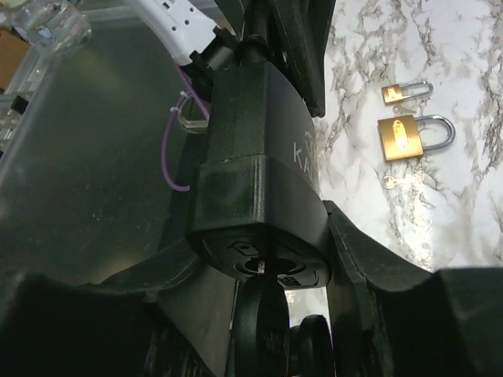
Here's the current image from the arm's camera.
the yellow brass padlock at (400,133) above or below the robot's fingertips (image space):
above
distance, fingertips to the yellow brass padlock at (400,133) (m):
0.39
